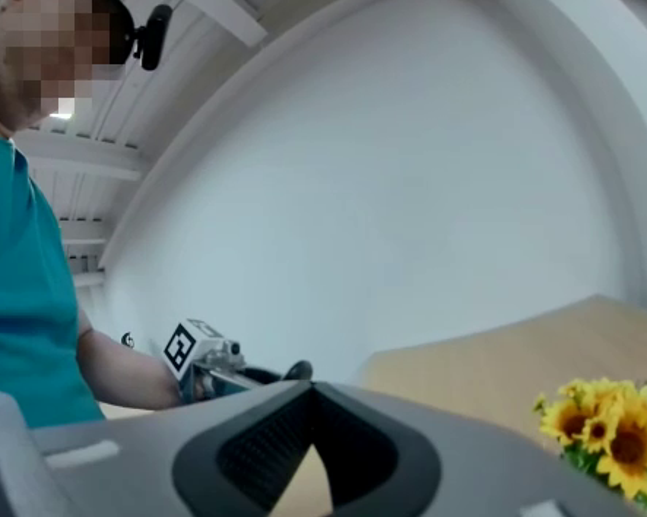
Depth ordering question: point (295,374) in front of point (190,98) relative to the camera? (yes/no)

Yes.

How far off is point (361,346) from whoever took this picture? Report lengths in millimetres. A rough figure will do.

965

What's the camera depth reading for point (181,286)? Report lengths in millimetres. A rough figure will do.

1610

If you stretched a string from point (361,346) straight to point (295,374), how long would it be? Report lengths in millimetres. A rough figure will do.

815

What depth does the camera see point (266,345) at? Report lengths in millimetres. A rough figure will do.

1218

